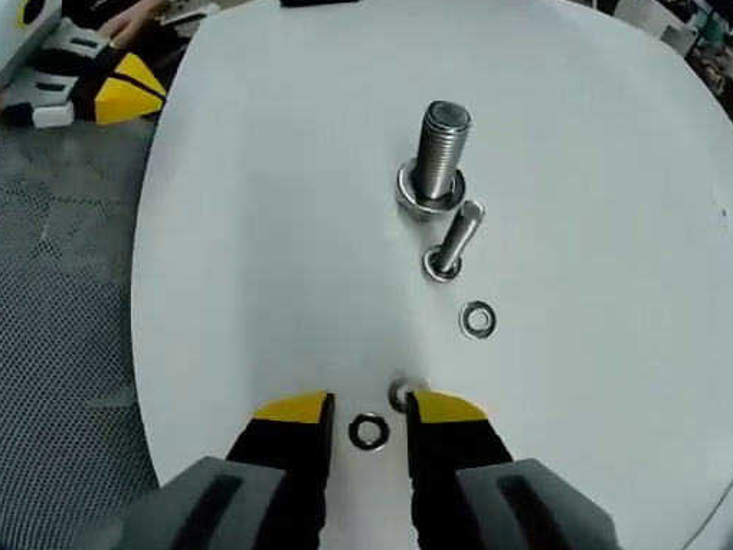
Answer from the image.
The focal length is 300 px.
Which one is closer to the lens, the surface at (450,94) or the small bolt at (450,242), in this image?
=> small bolt at (450,242)
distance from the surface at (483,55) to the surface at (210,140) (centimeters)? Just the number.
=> 25.7
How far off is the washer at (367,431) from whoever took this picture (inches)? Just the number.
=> 5.3
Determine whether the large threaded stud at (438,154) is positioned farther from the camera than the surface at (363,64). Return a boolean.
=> false
